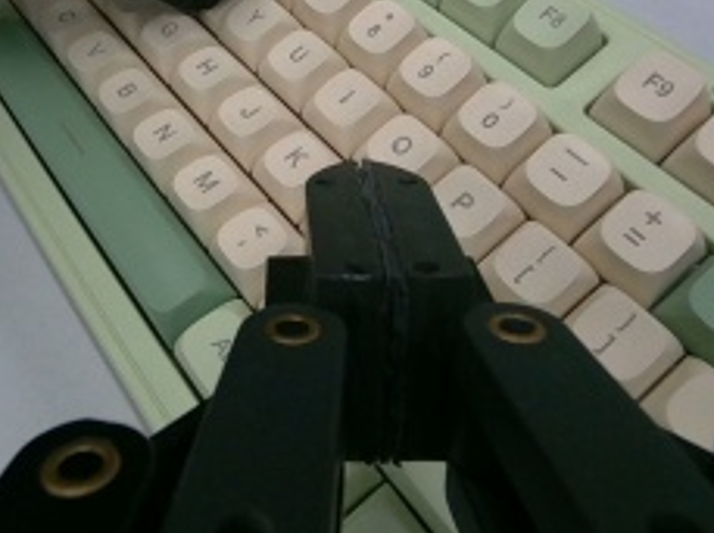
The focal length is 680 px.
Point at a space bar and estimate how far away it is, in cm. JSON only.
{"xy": [176, 282], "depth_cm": 14.0}
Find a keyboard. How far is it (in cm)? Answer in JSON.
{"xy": [690, 201], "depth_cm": 13.5}
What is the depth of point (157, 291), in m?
0.140
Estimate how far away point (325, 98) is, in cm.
16.3
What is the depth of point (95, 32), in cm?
19.0
